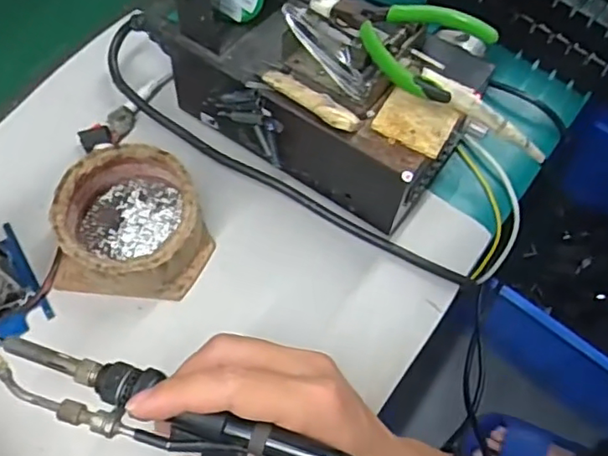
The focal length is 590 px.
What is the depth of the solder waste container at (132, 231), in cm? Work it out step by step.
Endpoints: (50, 223), (205, 223)
Real size ~ 9.6 cm
Size in the image = 205 - 50 = 155 px
Distance from the camera = focal length * real size / size in the image = 590 * 9.6 / 155 = 36.5 cm
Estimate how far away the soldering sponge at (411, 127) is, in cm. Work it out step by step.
Endpoints: (382, 104), (449, 137)
Real size ~ 4.3 cm
Size in the image = sqrt((449 - 382)**2 + (137 - 104)**2) = 75 px
Distance from the camera = focal length * real size / size in the image = 590 * 4.3 / 75 = 33.8 cm
